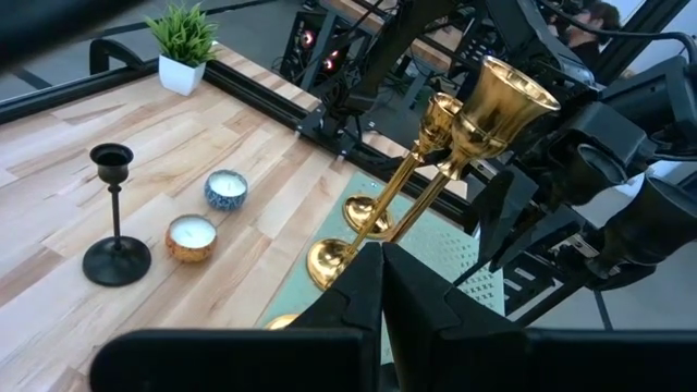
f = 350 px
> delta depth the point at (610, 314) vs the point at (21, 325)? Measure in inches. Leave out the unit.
80.2
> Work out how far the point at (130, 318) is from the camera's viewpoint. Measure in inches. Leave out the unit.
15.6
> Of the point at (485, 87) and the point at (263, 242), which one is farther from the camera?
point at (263, 242)
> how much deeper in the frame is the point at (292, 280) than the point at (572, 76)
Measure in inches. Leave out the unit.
6.7
